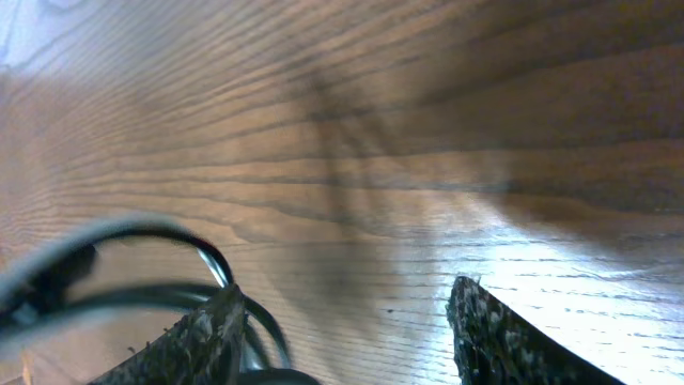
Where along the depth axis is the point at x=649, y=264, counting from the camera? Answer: Around 0.099 m.
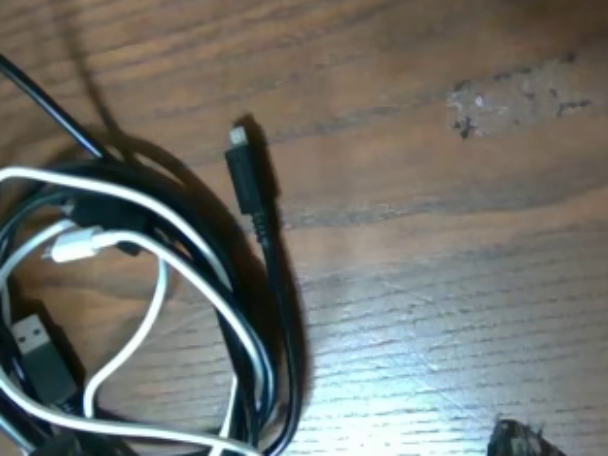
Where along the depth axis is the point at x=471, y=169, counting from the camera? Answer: Around 0.187 m.
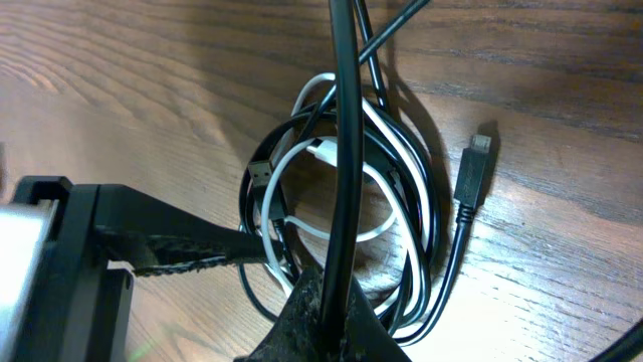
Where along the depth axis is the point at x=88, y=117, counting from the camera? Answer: Around 0.327 m.
